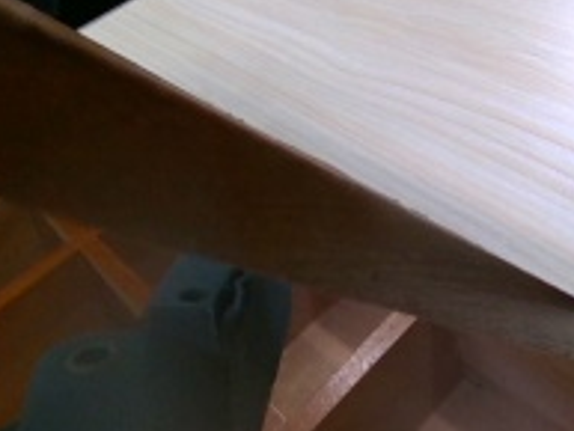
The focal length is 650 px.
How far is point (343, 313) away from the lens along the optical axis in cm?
25.4

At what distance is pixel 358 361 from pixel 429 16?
0.901 feet

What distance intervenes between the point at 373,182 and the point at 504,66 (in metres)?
0.104

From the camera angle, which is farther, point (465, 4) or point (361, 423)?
point (465, 4)

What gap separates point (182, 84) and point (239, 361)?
0.371 metres

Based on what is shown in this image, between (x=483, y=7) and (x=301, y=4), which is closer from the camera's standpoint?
(x=483, y=7)

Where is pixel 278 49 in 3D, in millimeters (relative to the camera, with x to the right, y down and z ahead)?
(-4, -109, 425)

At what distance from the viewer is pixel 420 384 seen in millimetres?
206

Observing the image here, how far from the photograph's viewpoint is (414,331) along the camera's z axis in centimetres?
19.4

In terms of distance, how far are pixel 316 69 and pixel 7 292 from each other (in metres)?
0.216

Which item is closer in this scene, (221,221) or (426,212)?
(221,221)

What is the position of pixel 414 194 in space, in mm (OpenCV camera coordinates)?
(59, -9, 290)

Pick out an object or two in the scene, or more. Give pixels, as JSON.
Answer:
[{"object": "lid", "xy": [66, 117]}]

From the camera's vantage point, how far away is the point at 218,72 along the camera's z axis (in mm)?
427

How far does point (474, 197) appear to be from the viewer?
27.7cm

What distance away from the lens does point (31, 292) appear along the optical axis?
25.5 centimetres

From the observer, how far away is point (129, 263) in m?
0.258

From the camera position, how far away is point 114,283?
25.9 centimetres
